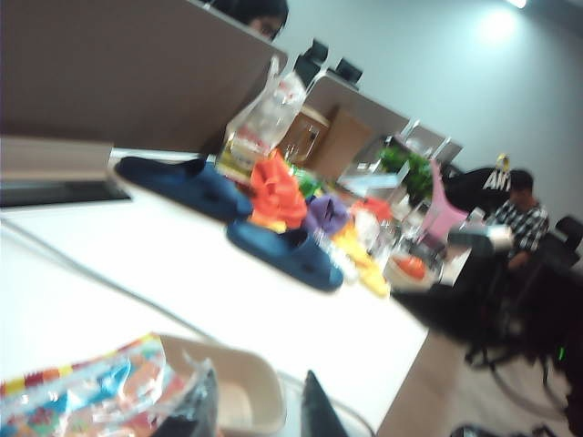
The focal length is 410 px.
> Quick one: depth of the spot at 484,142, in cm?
453.4
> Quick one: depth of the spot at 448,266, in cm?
142.3
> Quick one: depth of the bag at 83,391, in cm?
26.4
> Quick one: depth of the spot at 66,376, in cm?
27.3
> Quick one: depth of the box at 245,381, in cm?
53.0
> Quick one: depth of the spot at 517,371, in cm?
324.0
